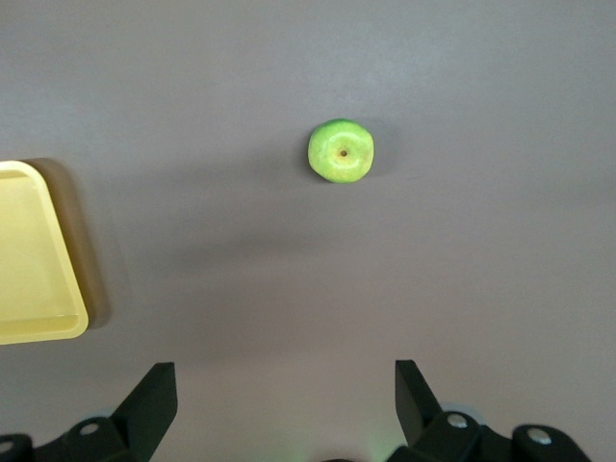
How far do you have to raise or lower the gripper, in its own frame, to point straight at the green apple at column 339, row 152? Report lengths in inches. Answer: up by 4.7 inches
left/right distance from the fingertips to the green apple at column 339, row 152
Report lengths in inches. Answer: right by 1.9 inches
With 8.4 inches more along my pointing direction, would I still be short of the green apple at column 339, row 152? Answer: yes
